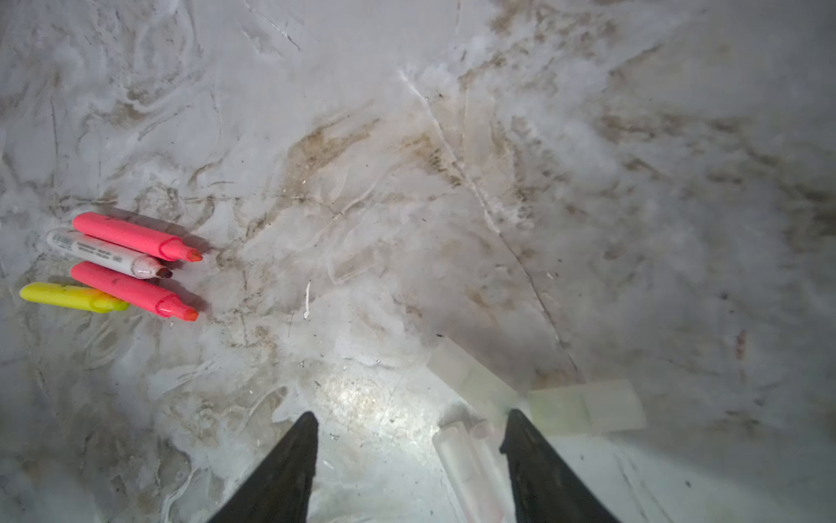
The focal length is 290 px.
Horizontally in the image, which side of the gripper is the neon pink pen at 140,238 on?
left

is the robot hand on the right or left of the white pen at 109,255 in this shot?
right

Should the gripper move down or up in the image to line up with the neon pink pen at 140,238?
up

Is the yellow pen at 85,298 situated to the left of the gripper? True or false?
true

